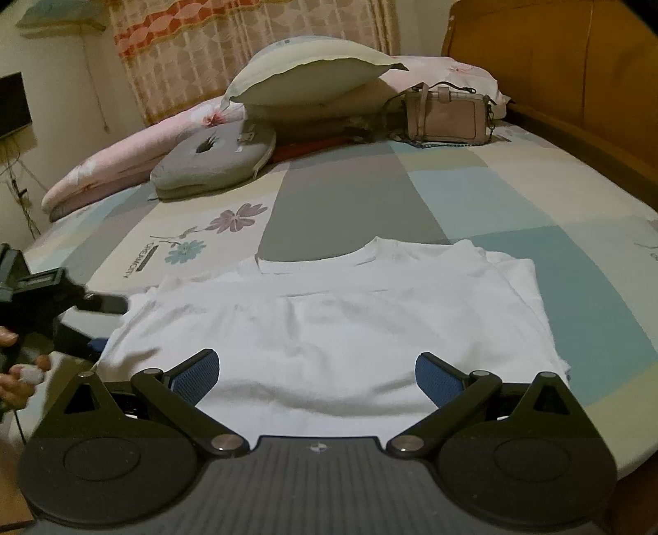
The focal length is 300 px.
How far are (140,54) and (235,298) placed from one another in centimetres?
281.4

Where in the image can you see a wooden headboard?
[555,70]

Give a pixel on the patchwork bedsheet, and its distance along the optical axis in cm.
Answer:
[337, 194], 50.3 cm

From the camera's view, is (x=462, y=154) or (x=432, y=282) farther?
(x=462, y=154)

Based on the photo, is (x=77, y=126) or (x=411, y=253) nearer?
(x=411, y=253)

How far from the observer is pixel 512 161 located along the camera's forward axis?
51.2 cm

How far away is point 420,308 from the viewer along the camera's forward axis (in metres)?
0.254

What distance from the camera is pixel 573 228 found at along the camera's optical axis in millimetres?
309

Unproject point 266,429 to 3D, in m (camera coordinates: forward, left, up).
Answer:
(0.202, 0.038, -0.105)

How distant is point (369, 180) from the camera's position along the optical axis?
52.5 cm

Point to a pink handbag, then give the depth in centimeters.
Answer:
[446, 113], 61.1 centimeters

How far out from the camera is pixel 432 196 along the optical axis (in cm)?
43.9

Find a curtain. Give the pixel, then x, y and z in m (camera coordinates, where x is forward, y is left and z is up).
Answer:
(230, 50), at (1.821, 0.688, 1.824)

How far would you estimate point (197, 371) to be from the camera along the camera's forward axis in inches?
4.29

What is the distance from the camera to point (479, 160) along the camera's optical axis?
0.535 meters

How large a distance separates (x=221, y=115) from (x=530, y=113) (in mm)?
938

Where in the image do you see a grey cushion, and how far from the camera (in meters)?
[214,159], 0.636 meters

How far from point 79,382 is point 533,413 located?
0.125m

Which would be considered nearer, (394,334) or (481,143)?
(394,334)

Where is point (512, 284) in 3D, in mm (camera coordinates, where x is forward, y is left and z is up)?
(251, -183, -1)

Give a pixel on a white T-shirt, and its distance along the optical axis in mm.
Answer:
(350, 313), 265 mm

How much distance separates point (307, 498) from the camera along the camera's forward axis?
0.139 ft

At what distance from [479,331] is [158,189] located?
74.3 cm
